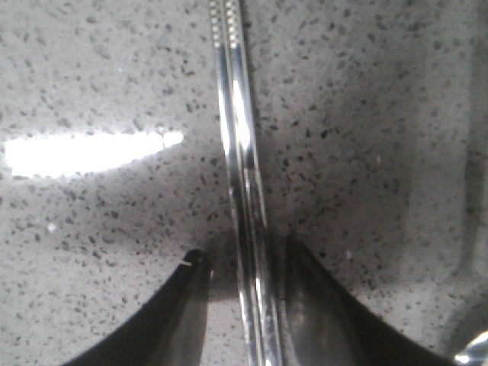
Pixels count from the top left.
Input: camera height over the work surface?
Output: 11.2cm
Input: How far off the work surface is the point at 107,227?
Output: 0.0cm
